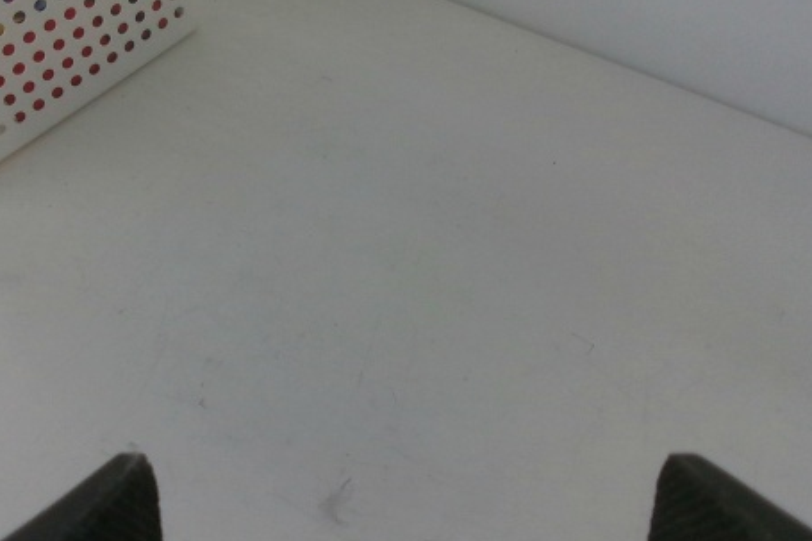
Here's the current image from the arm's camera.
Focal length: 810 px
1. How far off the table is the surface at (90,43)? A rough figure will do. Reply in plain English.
It's 4cm up.
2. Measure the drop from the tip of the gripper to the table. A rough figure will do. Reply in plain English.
I'd estimate 31cm.
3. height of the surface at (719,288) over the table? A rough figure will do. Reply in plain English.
Its height is 0cm.
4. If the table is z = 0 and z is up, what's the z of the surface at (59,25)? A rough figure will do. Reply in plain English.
It's 7cm up.
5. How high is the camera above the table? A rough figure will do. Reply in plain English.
It's 42cm up.
